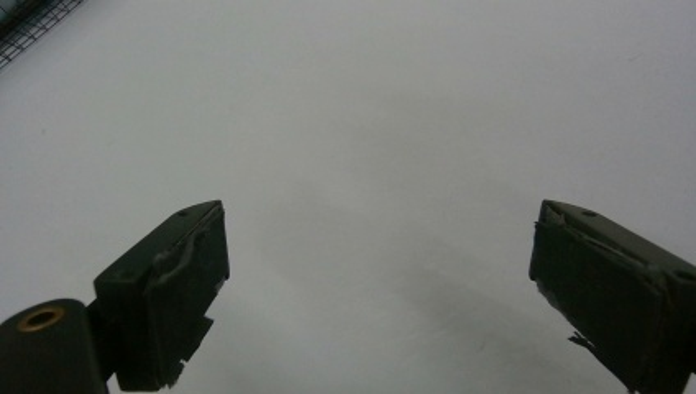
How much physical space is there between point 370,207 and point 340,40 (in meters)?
0.123

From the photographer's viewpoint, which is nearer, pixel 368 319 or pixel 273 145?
pixel 368 319

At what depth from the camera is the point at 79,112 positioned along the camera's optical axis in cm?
24.8

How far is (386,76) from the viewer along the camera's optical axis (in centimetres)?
20.4

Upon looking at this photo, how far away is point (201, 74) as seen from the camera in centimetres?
24.0

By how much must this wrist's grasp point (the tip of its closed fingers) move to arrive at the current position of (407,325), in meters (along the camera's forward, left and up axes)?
(0.025, -0.014, -0.043)

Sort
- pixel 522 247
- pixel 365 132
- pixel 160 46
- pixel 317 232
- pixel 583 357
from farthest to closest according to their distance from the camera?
pixel 160 46
pixel 365 132
pixel 317 232
pixel 522 247
pixel 583 357

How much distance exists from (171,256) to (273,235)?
0.101m

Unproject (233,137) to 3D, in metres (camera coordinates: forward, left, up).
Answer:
(0.206, 0.065, 0.034)

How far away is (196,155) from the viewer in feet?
0.674

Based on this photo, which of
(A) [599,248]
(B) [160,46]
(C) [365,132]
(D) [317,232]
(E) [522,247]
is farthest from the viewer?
(B) [160,46]

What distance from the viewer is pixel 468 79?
189 millimetres

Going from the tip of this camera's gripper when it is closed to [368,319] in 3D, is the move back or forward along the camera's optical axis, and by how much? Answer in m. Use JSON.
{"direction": "forward", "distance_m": 0.029}

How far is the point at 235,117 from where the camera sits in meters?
0.213

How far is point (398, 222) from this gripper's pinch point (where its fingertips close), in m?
0.049

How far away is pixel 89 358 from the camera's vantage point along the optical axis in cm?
5.1

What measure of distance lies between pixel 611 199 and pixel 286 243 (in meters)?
0.138

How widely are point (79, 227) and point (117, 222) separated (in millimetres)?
24

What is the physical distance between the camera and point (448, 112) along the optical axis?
7.16 inches

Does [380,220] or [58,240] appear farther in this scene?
[58,240]

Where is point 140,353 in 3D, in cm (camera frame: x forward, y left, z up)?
(6.3, 3.7, -2.8)

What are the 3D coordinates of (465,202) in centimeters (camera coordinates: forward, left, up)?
(15.6, -5.2, -0.3)

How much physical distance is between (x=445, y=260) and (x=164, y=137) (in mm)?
179

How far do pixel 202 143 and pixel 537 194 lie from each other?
0.583 ft

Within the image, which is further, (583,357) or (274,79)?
(274,79)

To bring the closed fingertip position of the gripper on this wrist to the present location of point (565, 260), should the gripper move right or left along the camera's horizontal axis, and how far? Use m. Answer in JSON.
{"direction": "right", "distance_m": 0.039}

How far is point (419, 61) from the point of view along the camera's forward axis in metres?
0.204
